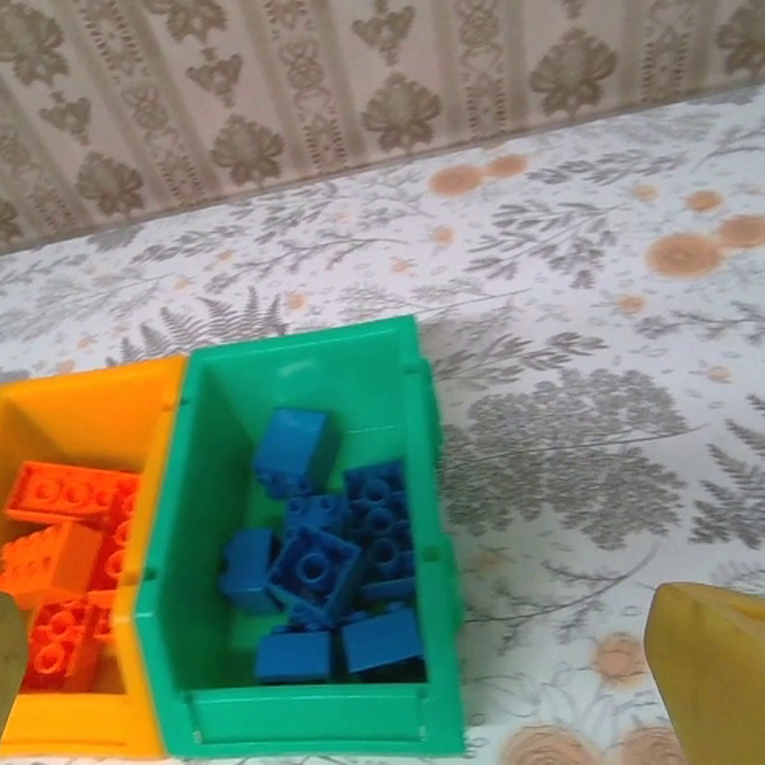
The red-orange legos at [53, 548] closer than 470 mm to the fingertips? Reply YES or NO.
YES.
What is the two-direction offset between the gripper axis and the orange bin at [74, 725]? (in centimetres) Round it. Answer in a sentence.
The in-plane displacement from the gripper axis to the orange bin at [74, 725] amounts to 11 cm left and 17 cm down.
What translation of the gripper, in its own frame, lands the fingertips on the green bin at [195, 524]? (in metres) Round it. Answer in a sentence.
Using the gripper's own axes, the move from the fingertips to the green bin at [195, 524] is 0.06 m left, 0.11 m down and 0.16 m forward.
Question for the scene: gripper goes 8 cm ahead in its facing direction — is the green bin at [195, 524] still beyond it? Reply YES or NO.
YES.
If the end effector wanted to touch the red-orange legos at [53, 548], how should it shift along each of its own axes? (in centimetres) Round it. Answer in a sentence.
The TCP reaches the red-orange legos at [53, 548] after a tool-frame translation of 13 cm left, 12 cm down and 16 cm forward.
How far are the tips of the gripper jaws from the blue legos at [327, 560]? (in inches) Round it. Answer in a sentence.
The blue legos at [327, 560] sits 7 in from the gripper's fingertips.
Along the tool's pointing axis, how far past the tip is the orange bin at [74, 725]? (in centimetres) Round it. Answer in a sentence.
The along-axis distance from the fingertips to the orange bin at [74, 725] works out to 11 cm.
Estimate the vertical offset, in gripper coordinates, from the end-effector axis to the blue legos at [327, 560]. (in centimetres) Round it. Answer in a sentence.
The gripper's vertical error to the blue legos at [327, 560], expressed in its own frame, is 12 cm down.
